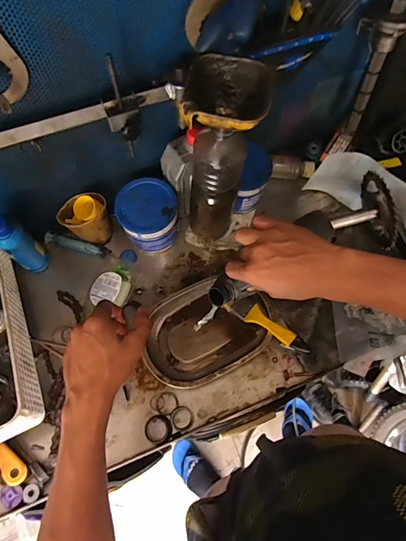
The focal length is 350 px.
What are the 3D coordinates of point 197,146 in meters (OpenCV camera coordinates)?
(-0.008, -0.178, 0.507)

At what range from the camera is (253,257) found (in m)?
0.412

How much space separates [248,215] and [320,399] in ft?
2.919

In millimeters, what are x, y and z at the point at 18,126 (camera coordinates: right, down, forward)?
(-237, -185, 453)

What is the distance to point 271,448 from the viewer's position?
0.530m

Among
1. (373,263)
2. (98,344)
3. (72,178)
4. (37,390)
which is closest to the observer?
(373,263)

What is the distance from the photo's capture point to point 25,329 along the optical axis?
0.552m

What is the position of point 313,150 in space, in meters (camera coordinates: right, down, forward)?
(0.227, -0.247, 0.729)

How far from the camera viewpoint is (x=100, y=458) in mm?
370

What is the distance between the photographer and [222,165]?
0.468 m

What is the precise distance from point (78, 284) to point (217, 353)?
284mm

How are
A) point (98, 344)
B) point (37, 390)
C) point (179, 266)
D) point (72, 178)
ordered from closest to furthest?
point (98, 344)
point (37, 390)
point (72, 178)
point (179, 266)

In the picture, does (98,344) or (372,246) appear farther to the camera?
(372,246)

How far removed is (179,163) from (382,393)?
0.991 m

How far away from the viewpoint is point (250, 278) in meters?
0.412

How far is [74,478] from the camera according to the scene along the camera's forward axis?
34.7cm

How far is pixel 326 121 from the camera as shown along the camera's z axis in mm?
709

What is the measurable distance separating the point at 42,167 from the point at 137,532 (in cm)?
113.4

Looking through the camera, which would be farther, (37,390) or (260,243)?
(37,390)

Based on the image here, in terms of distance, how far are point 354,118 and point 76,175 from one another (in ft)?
1.629

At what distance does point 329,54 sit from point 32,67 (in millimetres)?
440

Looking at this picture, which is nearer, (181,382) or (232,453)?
(181,382)

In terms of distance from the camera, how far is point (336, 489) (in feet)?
1.247
